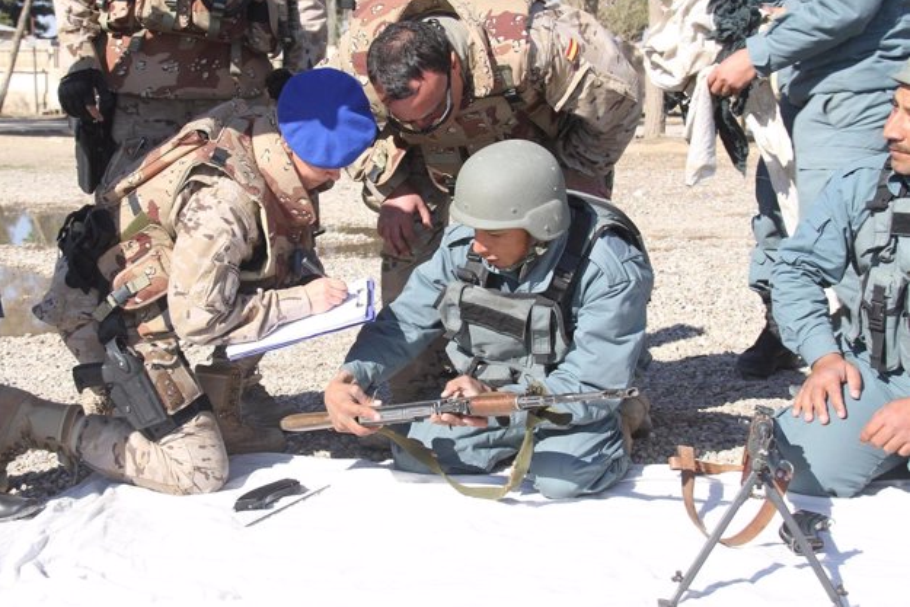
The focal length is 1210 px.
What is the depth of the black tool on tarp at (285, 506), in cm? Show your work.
Edges: (242, 524), (331, 485)
Physical size ≈ 30.5 cm
Size in the image = sqrt((331 - 242)^2 + (524 - 485)^2) = 97 px
Distance from the camera = focal length * physical size / size in the image = 1210 * 30.5 / 97 = 380.5 cm
